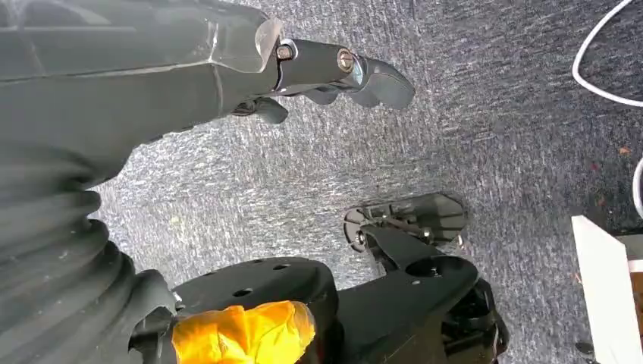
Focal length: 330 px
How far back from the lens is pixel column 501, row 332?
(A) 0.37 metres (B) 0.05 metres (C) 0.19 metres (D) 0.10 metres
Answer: (C) 0.19 metres
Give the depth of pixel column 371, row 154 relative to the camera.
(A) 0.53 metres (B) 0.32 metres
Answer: (A) 0.53 metres
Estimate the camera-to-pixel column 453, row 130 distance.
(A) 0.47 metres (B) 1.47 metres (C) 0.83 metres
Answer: (A) 0.47 metres
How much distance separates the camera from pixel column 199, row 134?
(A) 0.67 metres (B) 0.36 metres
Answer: (A) 0.67 metres
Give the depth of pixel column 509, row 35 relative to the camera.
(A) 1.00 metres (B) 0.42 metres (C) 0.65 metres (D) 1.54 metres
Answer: (B) 0.42 metres
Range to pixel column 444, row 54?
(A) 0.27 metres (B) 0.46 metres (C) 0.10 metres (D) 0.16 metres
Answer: (B) 0.46 metres
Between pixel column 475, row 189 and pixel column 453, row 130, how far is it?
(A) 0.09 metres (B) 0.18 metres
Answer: (A) 0.09 metres
